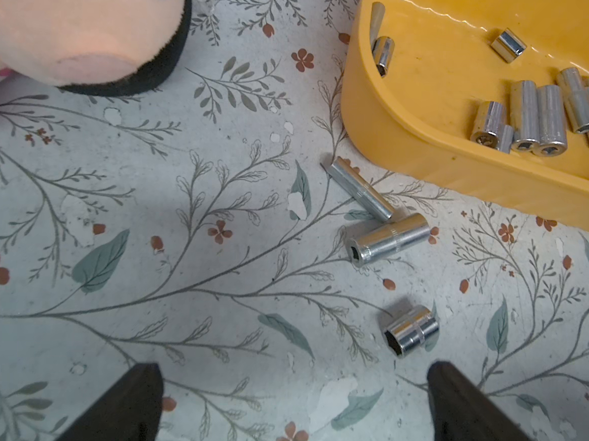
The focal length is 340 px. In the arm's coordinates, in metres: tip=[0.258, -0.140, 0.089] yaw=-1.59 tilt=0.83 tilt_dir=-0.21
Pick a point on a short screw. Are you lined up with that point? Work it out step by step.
Short screw: pixel (411, 334)
Spot straight below the gripper: (267, 351)
Gap right in the image ≈ 0.071 m
Gap up in the image ≈ 0.007 m
Image right, in the arm's axes = (cos(yaw), sin(yaw)) = (cos(-1.59), sin(-1.59)) = (-0.019, -1.000)
Image up, in the arm's axes = (-sin(yaw), cos(yaw)) = (1.000, -0.019)
Move = gap right × image right + gap up × image up = 0.071 × (-0.019, -1.000) + 0.007 × (1.000, -0.019) = (0.006, -0.071) m
New position = tip + move = (0.258, -0.140) + (0.006, -0.071) = (0.264, -0.211) m
Length of the move = √(0.006² + (-0.071)²) = 0.071 m
Lined up (within 0.02 m)? 0.071 ≥ 0.02, so no
